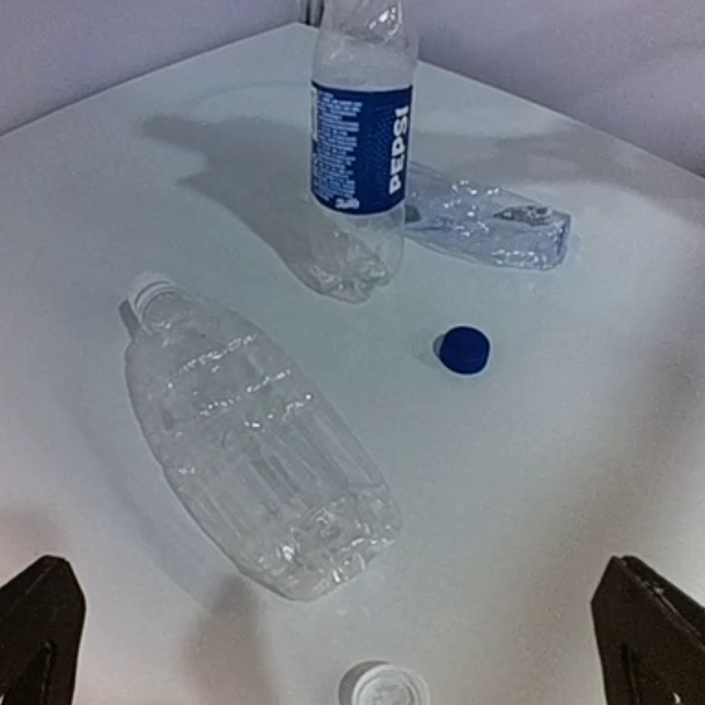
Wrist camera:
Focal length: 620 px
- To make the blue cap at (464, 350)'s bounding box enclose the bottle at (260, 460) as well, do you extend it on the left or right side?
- Left
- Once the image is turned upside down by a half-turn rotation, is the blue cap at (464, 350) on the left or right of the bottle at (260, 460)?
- Left
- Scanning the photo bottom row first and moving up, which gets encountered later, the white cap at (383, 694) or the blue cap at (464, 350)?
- The blue cap
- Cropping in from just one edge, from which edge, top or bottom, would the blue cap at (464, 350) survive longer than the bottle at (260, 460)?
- Bottom
